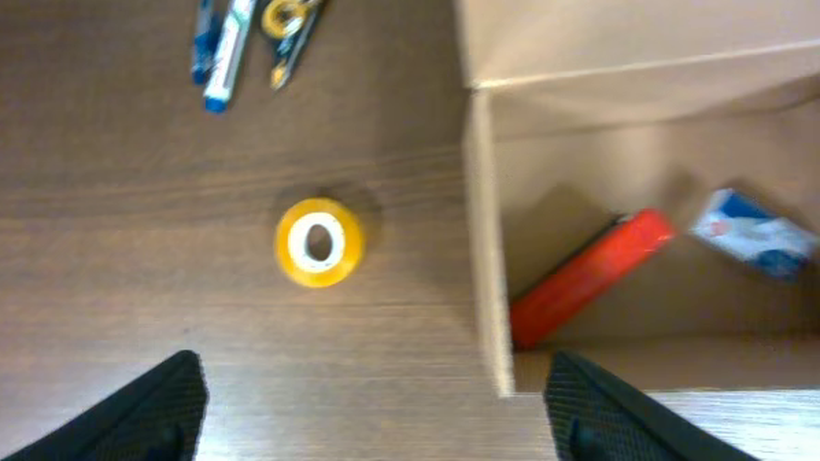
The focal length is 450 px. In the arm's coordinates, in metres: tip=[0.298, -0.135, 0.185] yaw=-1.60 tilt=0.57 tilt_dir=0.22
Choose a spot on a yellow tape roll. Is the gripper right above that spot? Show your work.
Yellow tape roll: pixel (321, 213)
Going straight down, the gripper lands at: (427, 294)
Offset right in the picture ~ -0.067 m
Offset up in the picture ~ 0.051 m
Picture right, in the arm's axes = (cos(yaw), sin(yaw)) = (cos(-1.60), sin(-1.60)) = (-0.029, -1.000)
Picture up, in the arm's axes = (-sin(yaw), cos(yaw)) = (1.000, -0.029)
Move = offset right * picture right + offset up * picture up = -0.067 * (-0.029, -1.000) + 0.051 * (1.000, -0.029) = (0.053, 0.066) m
New position = tip + move = (0.298, -0.135) + (0.053, 0.066) = (0.351, -0.069) m
Distance to move = sqrt(0.053**2 + 0.066**2) = 0.085 m
Lined up (within 0.02 m)? 0.085 >= 0.02, so no
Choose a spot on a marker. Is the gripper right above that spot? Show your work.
Marker: pixel (231, 40)
Going straight down, the gripper lands at: (427, 294)
Offset right in the picture ~ -0.134 m
Offset up in the picture ~ 0.173 m
Picture right, in the arm's axes = (cos(yaw), sin(yaw)) = (cos(-1.60), sin(-1.60)) = (-0.029, -1.000)
Picture up, in the arm's axes = (-sin(yaw), cos(yaw)) = (1.000, -0.029)
Move = offset right * picture right + offset up * picture up = -0.134 * (-0.029, -1.000) + 0.173 * (1.000, -0.029) = (0.177, 0.129) m
New position = tip + move = (0.298, -0.135) + (0.177, 0.129) = (0.475, -0.006) m
Distance to move = sqrt(0.177**2 + 0.129**2) = 0.219 m
Lined up (within 0.02 m)? 0.219 >= 0.02, so no
